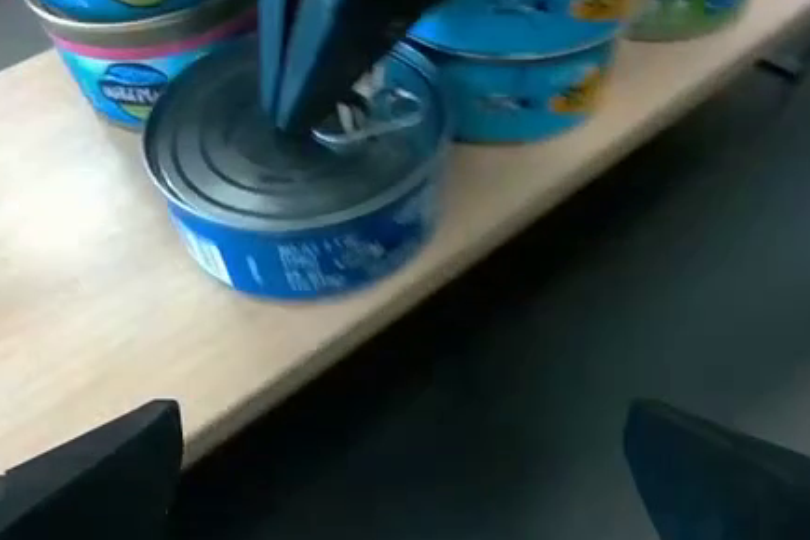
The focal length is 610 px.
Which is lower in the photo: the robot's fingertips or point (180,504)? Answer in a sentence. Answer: Point (180,504) is lower in the photo.
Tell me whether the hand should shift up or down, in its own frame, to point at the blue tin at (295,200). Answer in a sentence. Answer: Shift up.
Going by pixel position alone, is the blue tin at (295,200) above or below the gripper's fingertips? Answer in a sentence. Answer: The blue tin at (295,200) appears above the gripper's fingertips in the image.
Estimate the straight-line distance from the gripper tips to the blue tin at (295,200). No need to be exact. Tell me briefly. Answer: Close to 7 cm.
